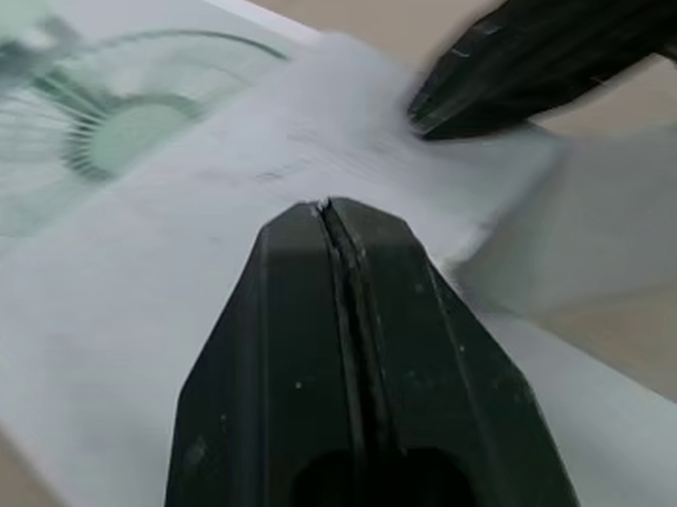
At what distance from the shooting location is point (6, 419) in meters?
0.141

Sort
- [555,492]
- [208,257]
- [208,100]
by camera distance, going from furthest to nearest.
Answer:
[208,100]
[208,257]
[555,492]

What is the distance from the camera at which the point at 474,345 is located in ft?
0.229

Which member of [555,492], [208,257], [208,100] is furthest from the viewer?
[208,100]

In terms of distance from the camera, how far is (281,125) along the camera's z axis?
0.194 meters

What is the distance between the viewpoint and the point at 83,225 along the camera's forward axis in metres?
0.173

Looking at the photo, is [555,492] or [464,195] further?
[464,195]

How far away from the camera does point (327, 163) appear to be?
0.602 feet

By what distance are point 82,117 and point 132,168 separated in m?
0.037

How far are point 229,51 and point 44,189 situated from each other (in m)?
0.073

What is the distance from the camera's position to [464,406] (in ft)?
0.210

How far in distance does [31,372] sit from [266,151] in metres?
0.077

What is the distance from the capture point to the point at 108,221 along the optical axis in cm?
17.4

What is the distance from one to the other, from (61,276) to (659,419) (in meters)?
0.169

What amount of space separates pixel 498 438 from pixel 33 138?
0.589ft

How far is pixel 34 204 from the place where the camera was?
0.187 m

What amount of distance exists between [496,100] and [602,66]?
0.089 ft

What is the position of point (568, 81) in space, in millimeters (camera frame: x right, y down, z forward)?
(57, -43, 187)

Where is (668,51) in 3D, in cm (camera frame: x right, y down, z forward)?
(8.2, -5.0, 18.7)

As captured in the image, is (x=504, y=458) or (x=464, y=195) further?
(x=464, y=195)

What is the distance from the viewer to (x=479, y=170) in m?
0.183

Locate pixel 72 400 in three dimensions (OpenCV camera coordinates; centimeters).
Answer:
(-5.0, 2.8, 14.1)

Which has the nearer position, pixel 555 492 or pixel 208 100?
pixel 555 492
